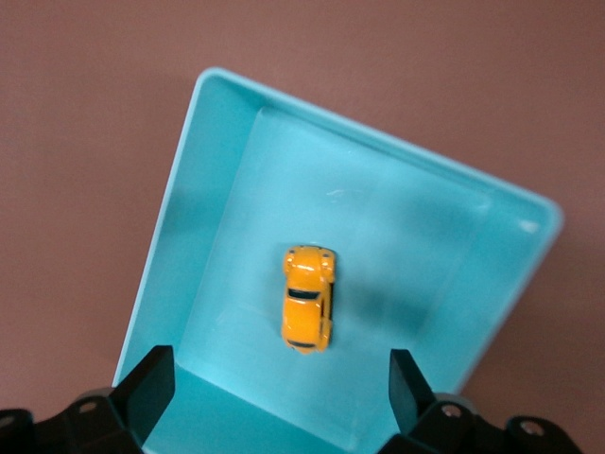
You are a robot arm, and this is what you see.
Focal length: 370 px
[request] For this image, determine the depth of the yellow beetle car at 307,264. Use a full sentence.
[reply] The yellow beetle car at 307,264 has a depth from the camera of 33 centimetres.
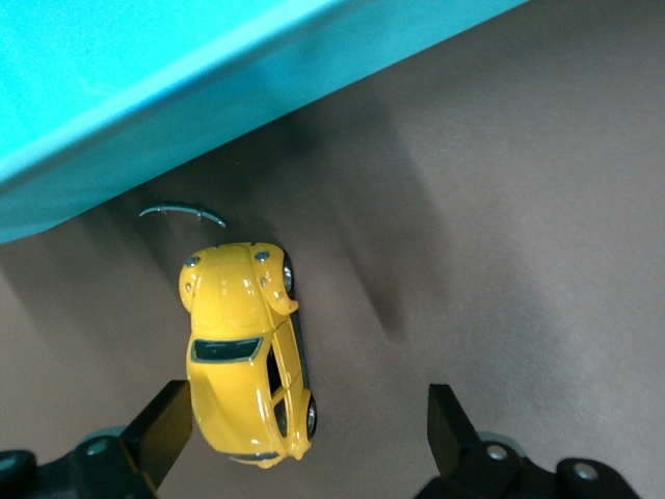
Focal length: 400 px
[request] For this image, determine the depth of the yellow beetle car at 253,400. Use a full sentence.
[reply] The yellow beetle car at 253,400 has a depth from the camera of 16 centimetres.
